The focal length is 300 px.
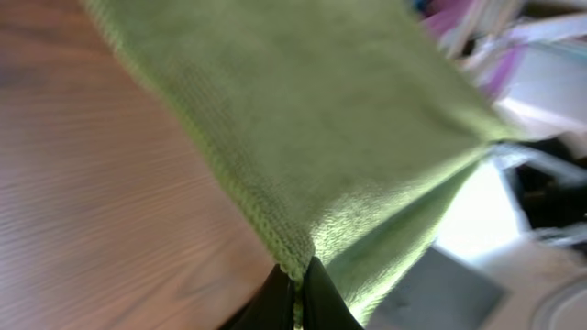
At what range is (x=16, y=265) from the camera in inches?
6.11

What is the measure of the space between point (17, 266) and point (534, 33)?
5.230 feet

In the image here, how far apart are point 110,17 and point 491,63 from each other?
4.429 feet

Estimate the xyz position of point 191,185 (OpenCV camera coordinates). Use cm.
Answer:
(-8.5, 1.6, 24.0)

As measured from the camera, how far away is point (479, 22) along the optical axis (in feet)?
3.597

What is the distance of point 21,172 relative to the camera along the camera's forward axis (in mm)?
137

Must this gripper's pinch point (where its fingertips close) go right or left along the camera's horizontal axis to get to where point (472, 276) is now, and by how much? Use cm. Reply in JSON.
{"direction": "right", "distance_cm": 154.4}

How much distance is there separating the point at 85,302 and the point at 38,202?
9.9 centimetres

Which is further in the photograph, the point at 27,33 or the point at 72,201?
the point at 72,201

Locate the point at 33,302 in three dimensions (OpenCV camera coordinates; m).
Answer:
(-0.154, 0.080, 0.174)

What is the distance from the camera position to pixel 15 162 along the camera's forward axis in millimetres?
133

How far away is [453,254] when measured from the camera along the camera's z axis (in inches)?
103.85

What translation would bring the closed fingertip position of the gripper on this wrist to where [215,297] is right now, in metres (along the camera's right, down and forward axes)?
(-0.104, 0.138, 0.289)

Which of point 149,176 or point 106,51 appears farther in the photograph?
point 149,176

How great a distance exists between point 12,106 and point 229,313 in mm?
422

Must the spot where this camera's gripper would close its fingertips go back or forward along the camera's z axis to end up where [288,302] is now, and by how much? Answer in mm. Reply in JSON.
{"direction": "back", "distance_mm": 30}

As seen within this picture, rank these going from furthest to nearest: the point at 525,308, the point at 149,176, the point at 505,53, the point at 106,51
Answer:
the point at 525,308 → the point at 505,53 → the point at 149,176 → the point at 106,51

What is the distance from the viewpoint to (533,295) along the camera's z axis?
244.6 cm

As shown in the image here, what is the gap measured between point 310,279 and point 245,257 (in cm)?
34.9

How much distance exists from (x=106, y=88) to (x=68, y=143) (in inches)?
1.31

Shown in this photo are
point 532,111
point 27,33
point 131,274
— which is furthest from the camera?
point 532,111

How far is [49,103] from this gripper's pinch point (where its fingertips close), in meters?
0.131

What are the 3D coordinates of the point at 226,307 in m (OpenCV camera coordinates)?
(-0.103, 0.208, 0.434)

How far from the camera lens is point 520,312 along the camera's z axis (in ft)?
8.066

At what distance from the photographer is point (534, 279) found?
245.0cm

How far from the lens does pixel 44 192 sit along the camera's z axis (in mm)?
149

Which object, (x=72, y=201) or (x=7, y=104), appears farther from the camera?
(x=72, y=201)
